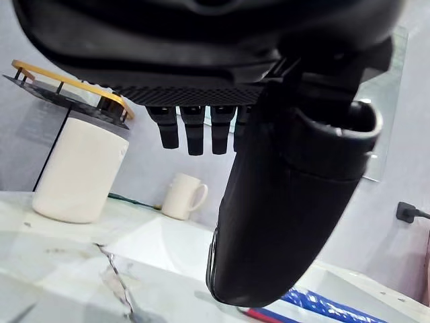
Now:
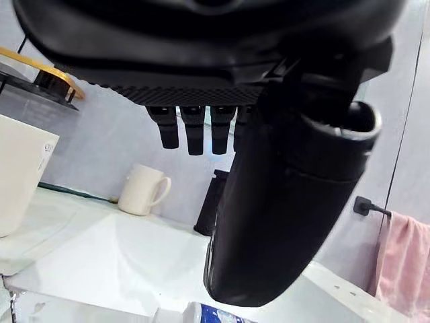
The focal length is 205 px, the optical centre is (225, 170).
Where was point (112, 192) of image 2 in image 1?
[157, 199]
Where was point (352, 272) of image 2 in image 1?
[401, 285]
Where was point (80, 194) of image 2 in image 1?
[131, 201]
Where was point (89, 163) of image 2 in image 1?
[137, 174]
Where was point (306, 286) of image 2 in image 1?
[351, 291]
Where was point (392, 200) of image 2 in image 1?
out of view
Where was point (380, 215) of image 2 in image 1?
[427, 222]
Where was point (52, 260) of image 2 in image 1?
[126, 240]
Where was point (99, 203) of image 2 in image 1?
[146, 209]
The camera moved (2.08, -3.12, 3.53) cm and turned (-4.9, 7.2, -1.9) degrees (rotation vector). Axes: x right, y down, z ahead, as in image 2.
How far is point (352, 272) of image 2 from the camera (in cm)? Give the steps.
Match in image 1: (401, 285)
Lens distortion: small
Corrected for the turn = (401, 285) rotated by (4.9, -7.2, 1.9) degrees = (352, 259)
Disparity in y = 259 − 272 = -13 px
Pixels from centre = 259 − 170 = 89 px
Depth = (focal length × move down − pixels from centre × move ahead) / disparity = (205 × (-3.12) − 89 × 3.53) / (-13) = (-639.6 − 314.17) / (-13) = -953.77 / (-13) = 73.4 cm
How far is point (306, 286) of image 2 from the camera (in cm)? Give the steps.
Match in image 1: (351, 291)
Lens distortion: small
Corrected for the turn = (351, 291) rotated by (4.9, -7.2, 1.9) degrees = (310, 265)
Disparity in y = 265 − 286 = -21 px
Pixels from centre = 265 − 170 = 95 px
Depth = (focal length × move down − pixels from centre × move ahead) / disparity = (205 × (-3.12) − 95 × 3.53) / (-21) = (-639.6 − 335.35) / (-21) = -974.95 / (-21) = 46.4 cm
